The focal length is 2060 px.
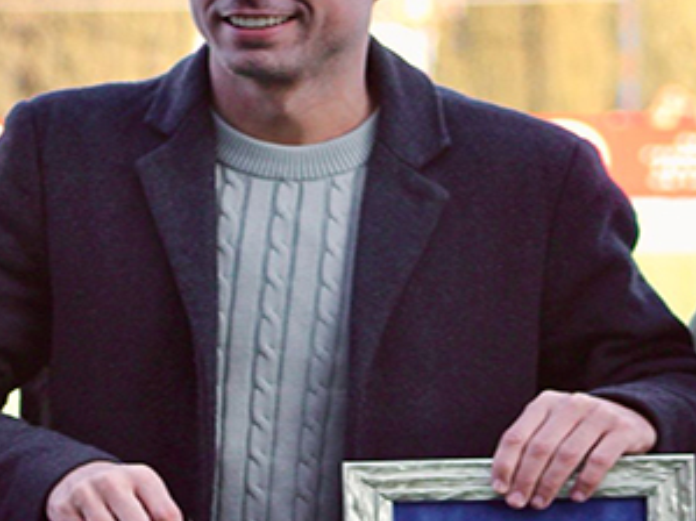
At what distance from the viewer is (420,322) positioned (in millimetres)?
2810

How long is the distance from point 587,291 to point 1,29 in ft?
84.1

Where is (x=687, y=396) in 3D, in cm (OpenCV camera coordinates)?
(46, 18, 281)

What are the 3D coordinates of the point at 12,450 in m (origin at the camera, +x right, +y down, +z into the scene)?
(-0.44, 0.25, 2.69)

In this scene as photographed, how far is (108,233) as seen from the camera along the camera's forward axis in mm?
2857

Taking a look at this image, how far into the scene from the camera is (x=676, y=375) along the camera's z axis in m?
2.87

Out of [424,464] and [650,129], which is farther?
[650,129]

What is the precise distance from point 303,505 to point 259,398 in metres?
0.16

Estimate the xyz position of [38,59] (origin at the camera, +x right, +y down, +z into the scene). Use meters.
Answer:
(-4.17, -2.71, 27.74)

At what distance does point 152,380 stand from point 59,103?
0.46 metres

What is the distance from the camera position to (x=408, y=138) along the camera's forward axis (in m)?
2.88

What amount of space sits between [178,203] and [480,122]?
45 centimetres

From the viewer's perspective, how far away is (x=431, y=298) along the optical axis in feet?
9.26

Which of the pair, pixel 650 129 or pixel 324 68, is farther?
pixel 650 129

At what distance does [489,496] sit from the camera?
106 inches

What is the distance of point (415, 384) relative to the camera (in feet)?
9.15

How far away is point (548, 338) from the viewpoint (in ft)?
9.57

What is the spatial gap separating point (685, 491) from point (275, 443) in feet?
1.80

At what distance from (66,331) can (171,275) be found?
177mm

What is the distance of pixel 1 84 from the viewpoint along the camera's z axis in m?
27.7
